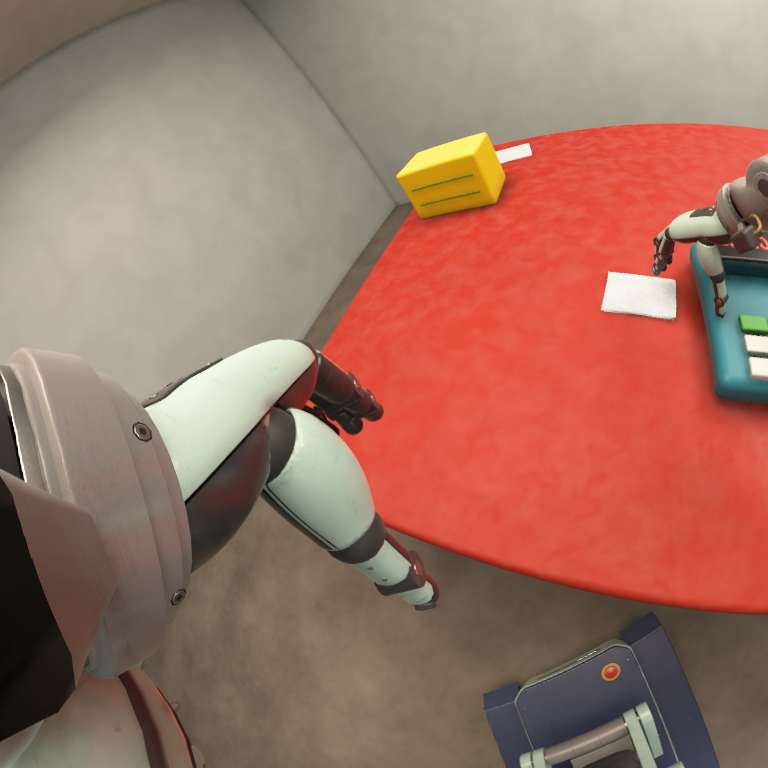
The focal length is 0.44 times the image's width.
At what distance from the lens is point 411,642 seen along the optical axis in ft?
3.03

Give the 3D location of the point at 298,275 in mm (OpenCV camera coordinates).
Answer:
(-635, -806, 2376)

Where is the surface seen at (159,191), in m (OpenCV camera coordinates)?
(-1.347, -1.155, 1.489)

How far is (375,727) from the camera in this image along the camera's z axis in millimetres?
751

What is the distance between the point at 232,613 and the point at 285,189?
2767 millimetres

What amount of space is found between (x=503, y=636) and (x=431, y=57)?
3.31 metres

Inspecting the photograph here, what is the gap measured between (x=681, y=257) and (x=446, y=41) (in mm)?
2484

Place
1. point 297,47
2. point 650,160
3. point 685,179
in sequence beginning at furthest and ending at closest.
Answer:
point 297,47 > point 650,160 > point 685,179

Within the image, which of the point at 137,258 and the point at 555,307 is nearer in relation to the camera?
the point at 555,307

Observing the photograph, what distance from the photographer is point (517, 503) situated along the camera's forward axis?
0.36m

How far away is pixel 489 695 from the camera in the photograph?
63.2 cm

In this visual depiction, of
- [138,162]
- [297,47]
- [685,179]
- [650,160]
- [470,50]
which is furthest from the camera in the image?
[297,47]

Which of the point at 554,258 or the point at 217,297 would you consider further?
the point at 217,297

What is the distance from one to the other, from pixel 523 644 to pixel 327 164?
3.27m

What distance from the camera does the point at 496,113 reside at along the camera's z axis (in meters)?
1.90

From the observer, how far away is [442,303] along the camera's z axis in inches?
25.31

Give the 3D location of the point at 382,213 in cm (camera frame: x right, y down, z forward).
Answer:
(-1.5, -166.0, 301.6)

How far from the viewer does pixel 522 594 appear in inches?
33.65

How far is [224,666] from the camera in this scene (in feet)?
3.79

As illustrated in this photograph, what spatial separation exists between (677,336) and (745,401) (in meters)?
0.14

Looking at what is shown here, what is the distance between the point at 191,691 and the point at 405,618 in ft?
4.85

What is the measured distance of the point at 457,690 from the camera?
745 mm

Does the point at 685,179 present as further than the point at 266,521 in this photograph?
No
